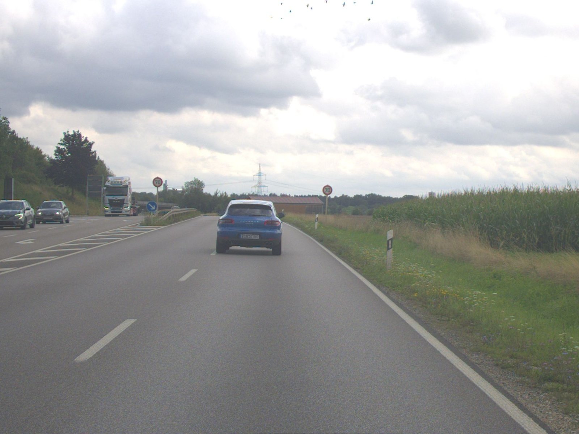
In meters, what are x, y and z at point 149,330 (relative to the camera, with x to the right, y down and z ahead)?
(-1.64, 1.33, 14.57)

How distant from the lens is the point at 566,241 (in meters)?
43.2

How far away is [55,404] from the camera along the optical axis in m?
9.27

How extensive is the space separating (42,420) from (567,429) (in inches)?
145

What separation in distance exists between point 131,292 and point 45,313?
12.1 feet

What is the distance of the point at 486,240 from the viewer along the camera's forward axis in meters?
35.6

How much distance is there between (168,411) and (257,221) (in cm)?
2592

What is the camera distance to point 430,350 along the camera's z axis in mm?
13146

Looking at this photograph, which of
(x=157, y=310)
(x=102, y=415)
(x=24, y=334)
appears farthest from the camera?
(x=157, y=310)

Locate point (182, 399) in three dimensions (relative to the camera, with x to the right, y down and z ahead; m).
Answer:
(-0.83, 1.40, 9.63)

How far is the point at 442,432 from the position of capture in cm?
833

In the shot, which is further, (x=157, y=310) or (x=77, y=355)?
(x=157, y=310)

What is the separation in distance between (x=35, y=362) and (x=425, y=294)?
34.4 feet

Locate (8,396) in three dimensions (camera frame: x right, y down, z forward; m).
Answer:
(-2.18, 1.38, 9.65)

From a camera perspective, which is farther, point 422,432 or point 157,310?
point 157,310

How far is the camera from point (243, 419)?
28.8 ft

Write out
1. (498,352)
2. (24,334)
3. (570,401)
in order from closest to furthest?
(570,401) < (498,352) < (24,334)

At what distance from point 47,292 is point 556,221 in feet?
88.4

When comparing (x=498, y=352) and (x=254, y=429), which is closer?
(x=254, y=429)

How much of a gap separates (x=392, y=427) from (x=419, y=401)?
44.8 inches

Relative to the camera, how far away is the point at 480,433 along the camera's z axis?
8398 mm

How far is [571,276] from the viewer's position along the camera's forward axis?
22.8 meters

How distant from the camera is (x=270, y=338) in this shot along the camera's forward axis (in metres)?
14.0
